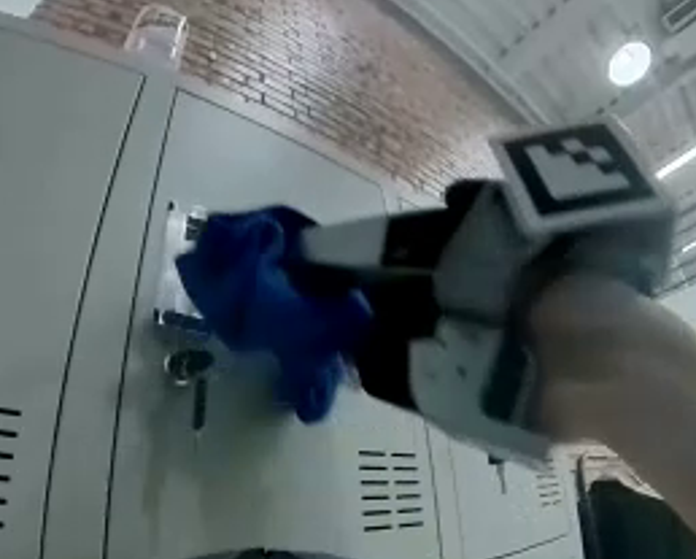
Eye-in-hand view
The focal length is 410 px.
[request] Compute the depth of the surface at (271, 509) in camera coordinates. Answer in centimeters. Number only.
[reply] 21.8
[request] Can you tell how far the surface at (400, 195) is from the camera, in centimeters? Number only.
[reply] 52.9
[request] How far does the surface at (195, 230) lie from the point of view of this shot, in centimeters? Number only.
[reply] 28.6
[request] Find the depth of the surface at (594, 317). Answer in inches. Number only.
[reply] 6.0
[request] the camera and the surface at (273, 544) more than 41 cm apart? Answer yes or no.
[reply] no
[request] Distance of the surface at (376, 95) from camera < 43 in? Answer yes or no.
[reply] no
